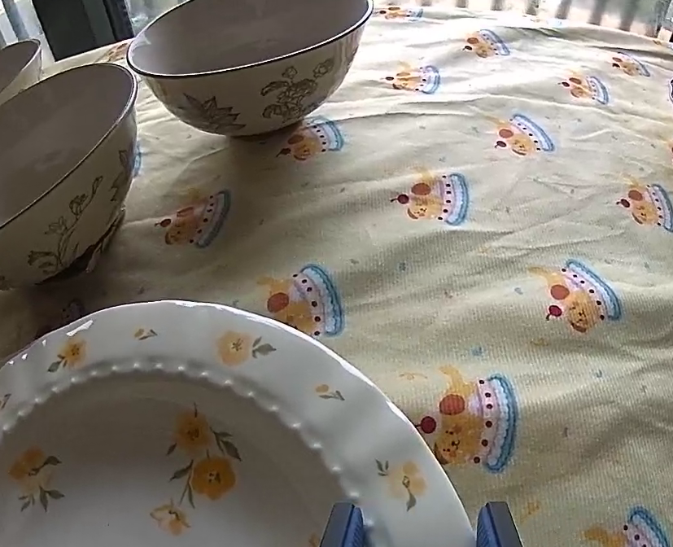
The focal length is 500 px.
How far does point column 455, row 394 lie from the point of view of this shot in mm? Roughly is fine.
Approx. 173 mm.

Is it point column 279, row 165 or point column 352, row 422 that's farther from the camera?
Point column 279, row 165.

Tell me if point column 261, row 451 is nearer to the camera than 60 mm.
No.

